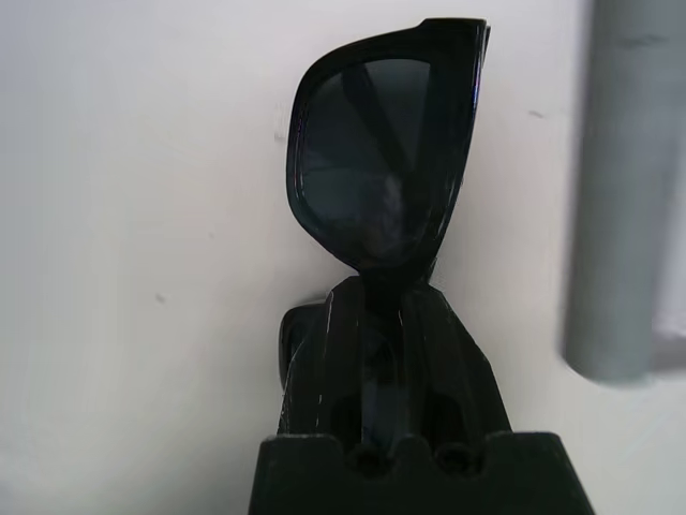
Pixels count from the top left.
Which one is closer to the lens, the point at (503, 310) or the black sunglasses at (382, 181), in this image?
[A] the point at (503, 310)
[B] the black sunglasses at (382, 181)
B
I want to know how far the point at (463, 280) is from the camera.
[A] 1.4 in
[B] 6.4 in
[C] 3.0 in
B
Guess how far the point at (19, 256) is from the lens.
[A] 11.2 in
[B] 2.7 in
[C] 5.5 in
C
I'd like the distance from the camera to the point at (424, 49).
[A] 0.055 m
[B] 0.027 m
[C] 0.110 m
C
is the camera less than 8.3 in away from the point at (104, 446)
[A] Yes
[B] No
A
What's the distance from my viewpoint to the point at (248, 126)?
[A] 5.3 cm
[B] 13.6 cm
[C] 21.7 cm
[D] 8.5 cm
B
